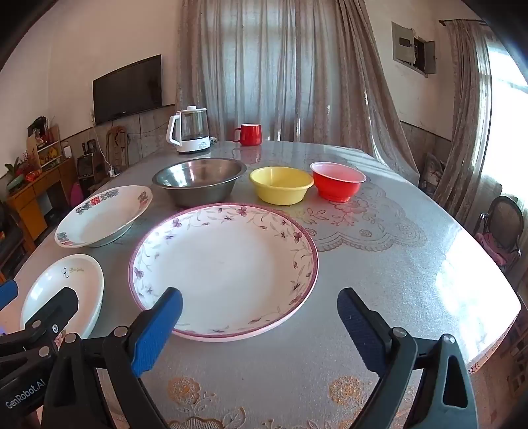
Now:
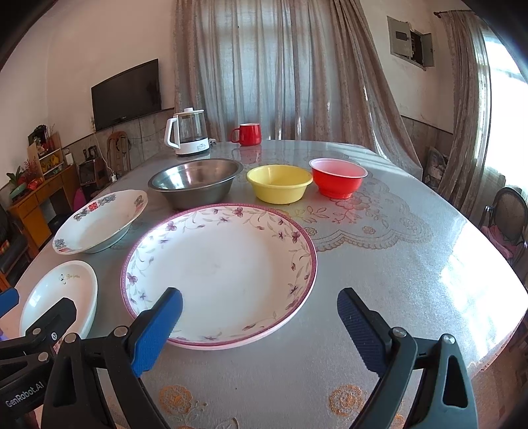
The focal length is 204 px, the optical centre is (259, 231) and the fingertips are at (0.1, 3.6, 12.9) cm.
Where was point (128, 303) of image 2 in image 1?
[137, 297]
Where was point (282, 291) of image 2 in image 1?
[285, 287]
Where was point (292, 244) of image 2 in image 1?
[294, 243]
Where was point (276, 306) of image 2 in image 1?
[280, 301]
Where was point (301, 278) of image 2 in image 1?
[303, 276]
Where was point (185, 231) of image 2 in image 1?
[190, 228]
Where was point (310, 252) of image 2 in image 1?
[311, 252]
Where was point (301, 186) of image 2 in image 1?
[302, 188]
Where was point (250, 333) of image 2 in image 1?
[256, 326]
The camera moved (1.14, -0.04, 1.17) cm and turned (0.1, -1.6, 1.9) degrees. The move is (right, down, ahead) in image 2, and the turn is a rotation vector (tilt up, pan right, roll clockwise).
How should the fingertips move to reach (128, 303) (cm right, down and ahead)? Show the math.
Same point in image 1: (137, 297)
Lens distortion: too large to triangulate
Depth by eye ≈ 14.3 cm
Right of the camera ≈ -11.4 cm
Down from the camera ≈ 6.3 cm
Offset = (right, down, depth) − fingertips = (-11.4, 6.3, 14.3) − (0.1, 3.6, 12.9) = (-11.5, 2.7, 1.4) cm
Between the fingers? no
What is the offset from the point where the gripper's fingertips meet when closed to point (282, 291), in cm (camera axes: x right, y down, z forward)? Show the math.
Same point in image 1: (285, 287)
Lens distortion: small
Without the rotation = (285, 287) rotated by (-0.1, 1.6, -1.9) degrees = (293, 287)
Shift in x = 293 − 282 = 11 px
Pixels from centre = 293 − 259 = 34 px
Depth = (focal length × move right − pixels from centre × move ahead) / shift = (204 × 1.14 − 34 × 1.17) / 11 = (232.56 − 39.78) / 11 = 192.78 / 11 = 17.5 cm
Right of the camera ≈ 2.0 cm
Down from the camera ≈ 5.4 cm
Offset = (right, down, depth) − fingertips = (2.0, 5.4, 17.5) − (0.1, 3.6, 12.9) = (1.9, 1.8, 4.6) cm
Between the fingers? no
